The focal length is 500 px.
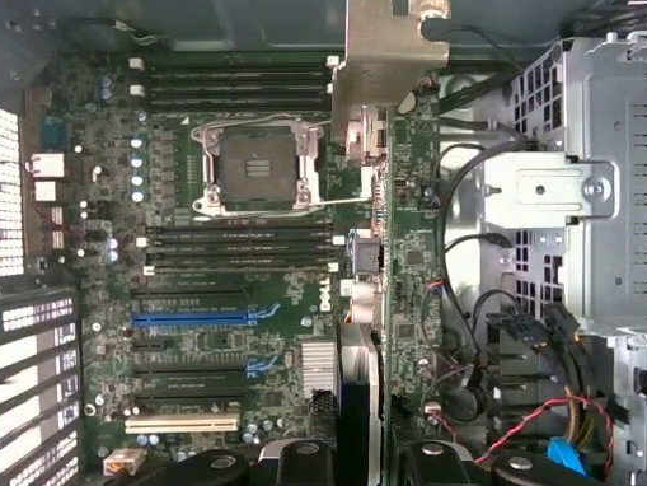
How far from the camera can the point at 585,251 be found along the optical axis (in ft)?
1.03

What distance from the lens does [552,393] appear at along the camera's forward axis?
31.8cm

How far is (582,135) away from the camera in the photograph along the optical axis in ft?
1.04

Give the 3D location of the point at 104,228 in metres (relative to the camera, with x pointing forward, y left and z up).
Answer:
(0.394, 0.170, 0.011)

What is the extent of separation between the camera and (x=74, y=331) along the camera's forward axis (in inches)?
15.16

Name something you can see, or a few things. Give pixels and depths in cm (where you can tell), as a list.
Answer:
- metal drive cage [619, 202]: 31.6 cm
- green motherboard [187, 267]: 39.2 cm
- gpu [362, 367]

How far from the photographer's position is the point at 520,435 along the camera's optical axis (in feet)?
1.03

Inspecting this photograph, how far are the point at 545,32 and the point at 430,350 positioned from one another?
0.833 ft

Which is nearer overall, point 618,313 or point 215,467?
point 215,467

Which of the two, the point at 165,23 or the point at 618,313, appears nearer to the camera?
the point at 618,313

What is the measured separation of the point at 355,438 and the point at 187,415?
30.0 cm

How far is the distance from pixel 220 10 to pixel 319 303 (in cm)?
21.8

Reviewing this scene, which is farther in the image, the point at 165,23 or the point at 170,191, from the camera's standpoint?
the point at 170,191

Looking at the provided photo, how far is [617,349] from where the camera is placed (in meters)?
0.31

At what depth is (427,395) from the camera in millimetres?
392

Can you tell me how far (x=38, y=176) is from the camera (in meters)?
0.36

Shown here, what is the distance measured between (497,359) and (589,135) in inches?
6.16

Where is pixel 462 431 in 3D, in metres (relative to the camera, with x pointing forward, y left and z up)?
(0.387, -0.110, -0.150)
